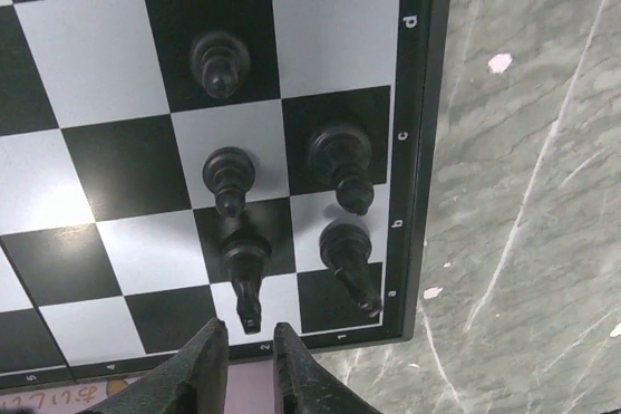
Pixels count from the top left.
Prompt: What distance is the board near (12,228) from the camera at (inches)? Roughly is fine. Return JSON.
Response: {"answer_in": 6}

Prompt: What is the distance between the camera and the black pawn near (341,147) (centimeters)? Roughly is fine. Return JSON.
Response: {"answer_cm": 14}

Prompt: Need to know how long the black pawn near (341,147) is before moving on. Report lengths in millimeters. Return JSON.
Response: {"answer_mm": 25}

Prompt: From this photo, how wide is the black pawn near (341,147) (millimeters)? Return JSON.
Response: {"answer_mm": 16}

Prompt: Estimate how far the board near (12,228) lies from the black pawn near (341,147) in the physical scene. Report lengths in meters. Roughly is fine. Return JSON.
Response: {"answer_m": 0.11}

